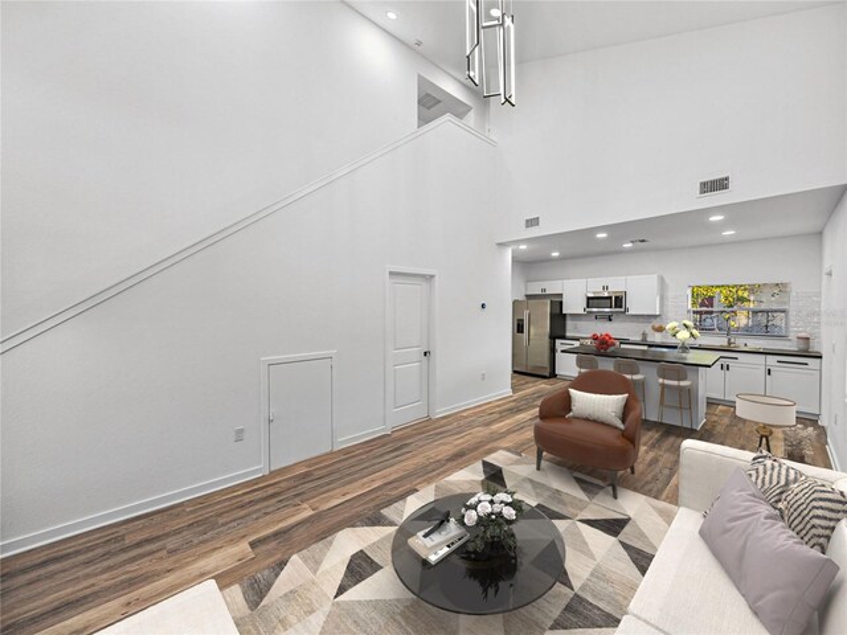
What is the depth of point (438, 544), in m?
1.860
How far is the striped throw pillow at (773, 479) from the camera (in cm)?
165.8
